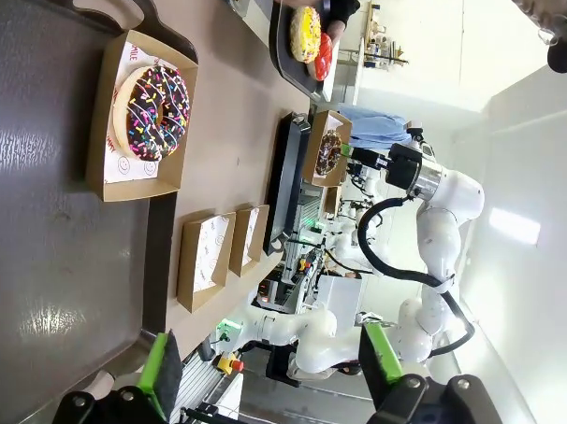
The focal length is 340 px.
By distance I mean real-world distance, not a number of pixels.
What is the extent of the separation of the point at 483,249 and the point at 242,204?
337.8 cm

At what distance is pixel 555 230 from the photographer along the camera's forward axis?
6.550ft

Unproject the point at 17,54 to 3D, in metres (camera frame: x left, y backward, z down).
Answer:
(0.184, -0.162, -0.110)

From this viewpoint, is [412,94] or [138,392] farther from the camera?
[412,94]

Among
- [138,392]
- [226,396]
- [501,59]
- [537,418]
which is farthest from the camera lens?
[501,59]

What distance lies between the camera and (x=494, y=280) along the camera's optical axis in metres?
2.796

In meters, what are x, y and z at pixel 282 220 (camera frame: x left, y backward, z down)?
(0.004, -1.043, 0.027)

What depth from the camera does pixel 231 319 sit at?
3.546 ft

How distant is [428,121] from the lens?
4202 mm

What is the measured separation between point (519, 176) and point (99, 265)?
134.64 inches

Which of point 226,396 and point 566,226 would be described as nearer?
point 226,396

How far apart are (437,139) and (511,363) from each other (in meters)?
3.233

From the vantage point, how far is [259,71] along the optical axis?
0.617 m

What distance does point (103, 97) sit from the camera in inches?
9.26

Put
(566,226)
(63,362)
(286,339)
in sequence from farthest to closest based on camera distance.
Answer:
(566,226), (286,339), (63,362)

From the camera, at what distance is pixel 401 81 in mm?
3970

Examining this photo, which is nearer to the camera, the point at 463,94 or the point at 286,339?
the point at 286,339

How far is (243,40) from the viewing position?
0.515 m

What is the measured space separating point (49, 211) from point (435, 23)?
4730 mm

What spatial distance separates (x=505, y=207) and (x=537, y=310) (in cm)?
119.6

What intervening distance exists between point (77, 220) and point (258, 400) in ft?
13.835

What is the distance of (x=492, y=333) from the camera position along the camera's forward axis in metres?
2.561

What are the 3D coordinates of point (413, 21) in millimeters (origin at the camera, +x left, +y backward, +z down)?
(-1698, -3734, -2528)
